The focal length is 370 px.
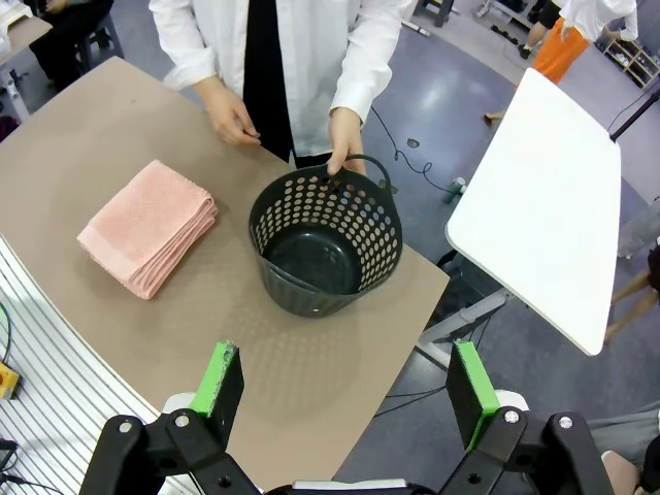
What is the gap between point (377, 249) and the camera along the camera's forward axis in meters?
0.69

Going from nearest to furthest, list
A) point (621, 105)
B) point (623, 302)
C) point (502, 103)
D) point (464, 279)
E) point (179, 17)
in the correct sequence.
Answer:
point (179, 17), point (464, 279), point (623, 302), point (502, 103), point (621, 105)

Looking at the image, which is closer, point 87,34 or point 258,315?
point 258,315

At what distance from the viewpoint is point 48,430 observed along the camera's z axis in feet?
2.02

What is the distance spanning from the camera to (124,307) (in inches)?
25.79

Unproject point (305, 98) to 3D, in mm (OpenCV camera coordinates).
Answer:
(-54, -340, 765)

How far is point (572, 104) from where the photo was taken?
1.38 m

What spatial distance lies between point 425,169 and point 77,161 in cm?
184.4

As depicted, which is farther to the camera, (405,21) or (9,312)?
(405,21)

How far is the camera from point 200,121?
34.49 inches

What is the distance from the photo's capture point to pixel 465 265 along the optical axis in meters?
1.49

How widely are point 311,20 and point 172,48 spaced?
31.8 cm

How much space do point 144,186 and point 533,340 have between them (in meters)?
1.94

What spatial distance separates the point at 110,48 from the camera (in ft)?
6.84

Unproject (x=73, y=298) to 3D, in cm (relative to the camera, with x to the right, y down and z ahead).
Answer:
(-52.7, 9.1, 63.5)

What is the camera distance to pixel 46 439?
60.6 cm

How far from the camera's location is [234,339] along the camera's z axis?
26.75 inches

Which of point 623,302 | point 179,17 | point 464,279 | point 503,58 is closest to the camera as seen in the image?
point 179,17

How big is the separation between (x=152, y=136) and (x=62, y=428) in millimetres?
743

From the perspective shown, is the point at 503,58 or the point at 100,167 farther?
the point at 503,58

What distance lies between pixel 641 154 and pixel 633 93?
69.43 inches

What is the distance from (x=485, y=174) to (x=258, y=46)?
0.71 m

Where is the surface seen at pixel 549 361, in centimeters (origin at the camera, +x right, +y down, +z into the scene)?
(120.0, 58.9, 174.9)
